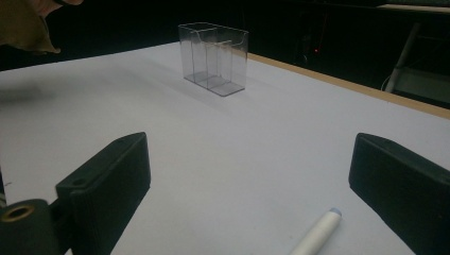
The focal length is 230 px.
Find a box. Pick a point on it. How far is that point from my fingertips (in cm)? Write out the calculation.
Where the fingertips would meet: pixel (243, 140), depth ≈ 11.2 cm
Box: pixel (212, 44), depth ≈ 38.4 cm
Ahead = object depth - fingertip depth = 38.4 - 11.2 = 27.2 cm
Right of the fingertips ≈ -2.9 cm
Down from the fingertips ≈ -14.5 cm
Distance = √(ahead² + right² + down²) = √(27.2² + (-2.9)² + (-14.5)²) = 31.0 cm
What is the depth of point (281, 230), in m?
0.192
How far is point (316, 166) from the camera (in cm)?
26.0
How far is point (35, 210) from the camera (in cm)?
5.1
